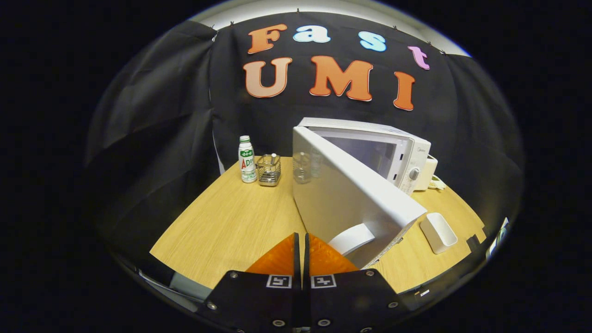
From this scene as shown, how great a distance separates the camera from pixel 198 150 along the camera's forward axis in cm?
74.6

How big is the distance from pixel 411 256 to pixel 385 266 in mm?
79

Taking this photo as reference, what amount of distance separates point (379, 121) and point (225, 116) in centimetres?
94.4

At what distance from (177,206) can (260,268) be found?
85.4 centimetres

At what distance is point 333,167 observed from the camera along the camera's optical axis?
7.45 inches

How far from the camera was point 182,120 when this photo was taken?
0.59 meters

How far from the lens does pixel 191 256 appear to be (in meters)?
0.23

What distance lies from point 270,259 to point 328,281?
4.9 cm

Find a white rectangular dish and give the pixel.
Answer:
[438,232]

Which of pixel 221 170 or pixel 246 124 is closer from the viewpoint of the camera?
pixel 246 124

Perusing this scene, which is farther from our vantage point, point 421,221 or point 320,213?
point 421,221

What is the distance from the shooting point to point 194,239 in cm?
27.9

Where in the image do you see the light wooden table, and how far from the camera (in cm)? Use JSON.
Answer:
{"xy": [231, 222], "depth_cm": 36.0}

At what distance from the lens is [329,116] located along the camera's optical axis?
2.571ft

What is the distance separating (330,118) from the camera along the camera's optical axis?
789mm

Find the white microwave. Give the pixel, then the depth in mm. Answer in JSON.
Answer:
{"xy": [397, 147], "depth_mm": 378}

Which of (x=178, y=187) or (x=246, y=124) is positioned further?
(x=246, y=124)

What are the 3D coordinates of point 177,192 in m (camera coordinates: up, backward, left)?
(-0.121, -0.615, 0.669)

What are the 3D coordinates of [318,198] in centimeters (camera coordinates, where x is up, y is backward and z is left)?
(-5.0, -25.1, -3.1)

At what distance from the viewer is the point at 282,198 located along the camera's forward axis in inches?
18.67
